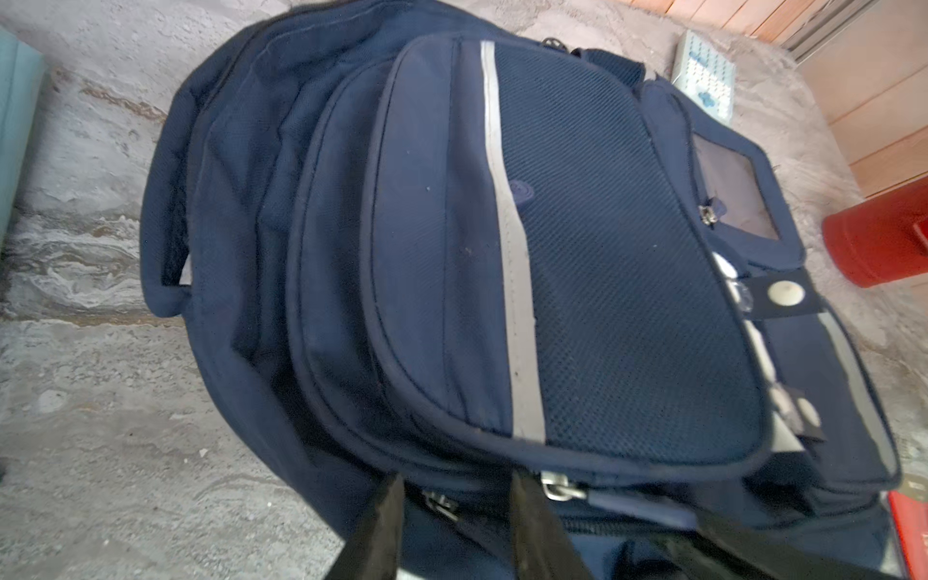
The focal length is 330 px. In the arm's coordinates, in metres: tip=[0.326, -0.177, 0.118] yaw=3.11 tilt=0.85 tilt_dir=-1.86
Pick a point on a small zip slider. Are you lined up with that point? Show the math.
Small zip slider: at (440, 502)
Spot straight below the gripper: (452, 486)
Error right in the image ≈ -0.002 m
Error up in the image ≈ -0.004 m
Image right, in the arm's axes = (cos(yaw), sin(yaw)) = (cos(3.11), sin(3.11)) = (-1.000, 0.032)
Image up, in the arm's axes = (-sin(yaw), cos(yaw)) = (-0.032, -1.000)
Move = error right · image right + error up · image up = -0.002 · (-1.000, 0.032) + (-0.004) · (-0.032, -1.000) = (0.002, 0.004) m
New position = tip + move = (0.326, -0.177) + (0.002, 0.004) = (0.328, -0.173) m
Length of the move = √(0.002² + 0.004²) = 0.004 m
Lined up (within 0.02 m)? 0.004 < 0.02, so yes
